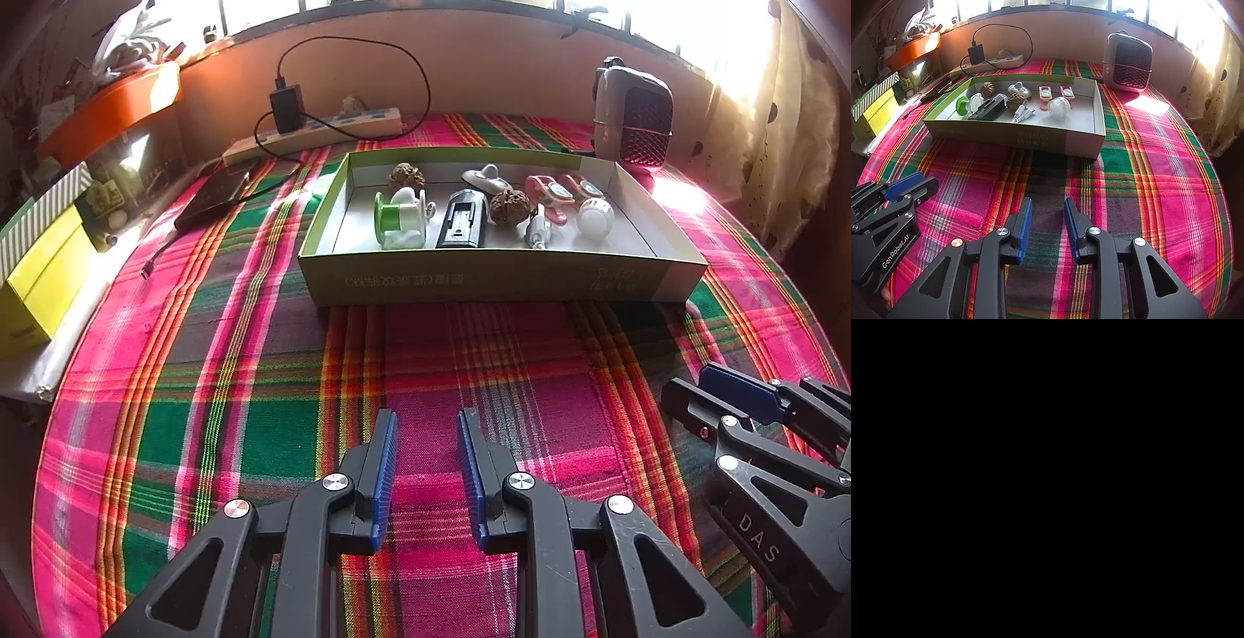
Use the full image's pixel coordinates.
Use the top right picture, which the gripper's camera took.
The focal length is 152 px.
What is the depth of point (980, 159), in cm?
16.1
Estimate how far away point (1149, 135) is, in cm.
18.6
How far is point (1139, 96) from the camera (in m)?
0.276
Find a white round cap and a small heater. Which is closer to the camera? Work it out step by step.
White round cap: pixel (1059, 106), depth ≈ 18.7 cm
Small heater: pixel (1127, 62), depth ≈ 22.0 cm
Compare the depths: 18.7 < 22.0
Answer: white round cap
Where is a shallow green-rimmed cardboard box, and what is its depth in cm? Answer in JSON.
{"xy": [1023, 137], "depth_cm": 15.3}
